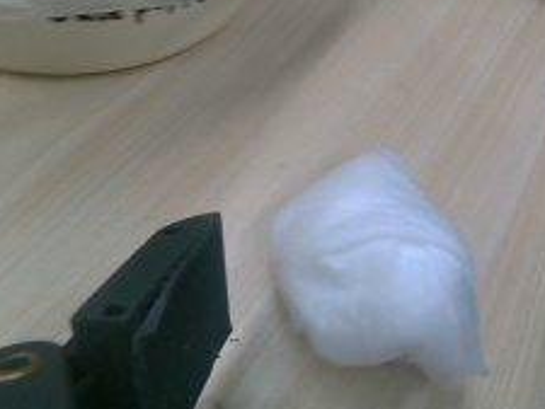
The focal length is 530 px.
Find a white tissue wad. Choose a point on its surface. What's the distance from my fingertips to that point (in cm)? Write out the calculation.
Where the fingertips would meet: at (396, 248), depth ≈ 11.4 cm
White tissue wad: at (374, 269), depth ≈ 11.4 cm
Forward = object depth − fingertip depth = 11.4 − 11.4 = 0.0 cm
Right of the fingertips ≈ -0.5 cm
Down from the fingertips ≈ 0.5 cm
Distance = √(forward² + right² + down²) = √(0.0² + (-0.5)² + 0.5²) = 0.7 cm
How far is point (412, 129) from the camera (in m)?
0.181
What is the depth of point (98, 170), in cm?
14.7
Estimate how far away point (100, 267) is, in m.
0.133
